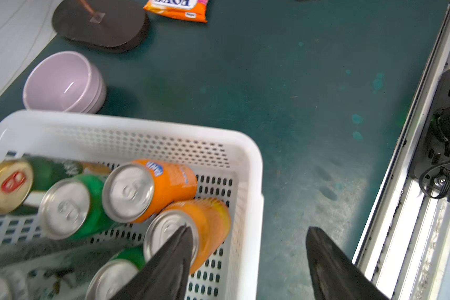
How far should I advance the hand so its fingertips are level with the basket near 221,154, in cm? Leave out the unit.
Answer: 12.6
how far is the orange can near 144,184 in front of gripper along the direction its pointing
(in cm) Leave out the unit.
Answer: 7.2
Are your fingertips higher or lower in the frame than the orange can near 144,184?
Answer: Lower
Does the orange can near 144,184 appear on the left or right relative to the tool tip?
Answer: left
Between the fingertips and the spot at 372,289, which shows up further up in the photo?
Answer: The fingertips
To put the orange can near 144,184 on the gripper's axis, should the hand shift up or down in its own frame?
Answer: down
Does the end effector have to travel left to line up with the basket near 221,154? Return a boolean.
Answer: True
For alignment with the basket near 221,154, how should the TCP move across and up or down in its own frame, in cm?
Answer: 3.6 left, 3.1 down
